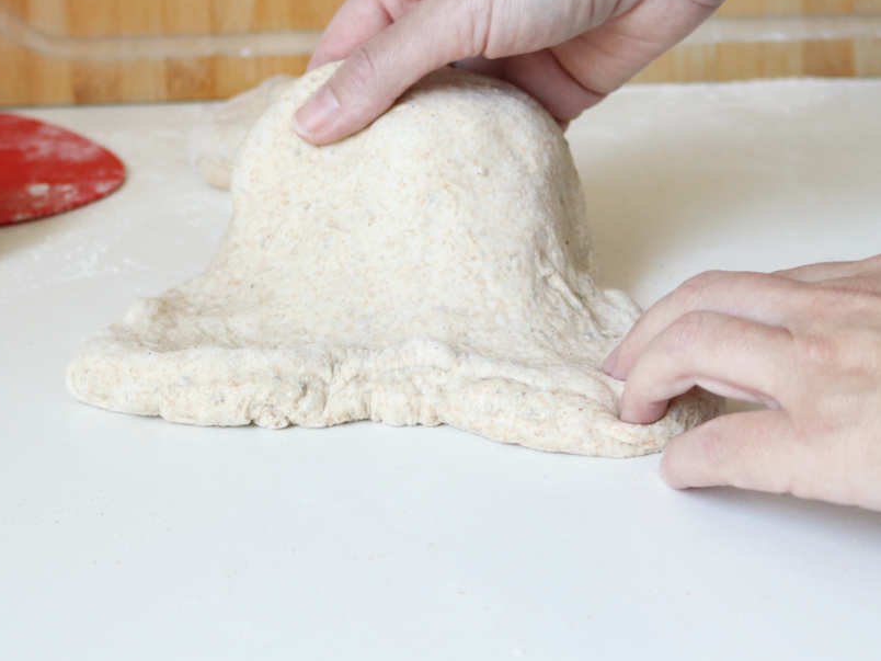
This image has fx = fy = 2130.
Comparing how far the raw dough at (392, 285) and the red dough scraper are from the camera, the nearer is the raw dough.
Comparing how far the point at (70, 16) and the point at (140, 357) are from the camera, the nearer is the point at (140, 357).
Comparing how far the point at (250, 498) and the point at (781, 75) are from the camera, the nearer is the point at (250, 498).
The Euclidean distance from the raw dough at (392, 285) to the red dough scraper at (37, 168) measures 271 mm.
A string stretched from the point at (250, 498) to the point at (70, 16) would measure 465 mm.
A straight line from the point at (781, 75) to the point at (140, 357) would be 503 mm long.
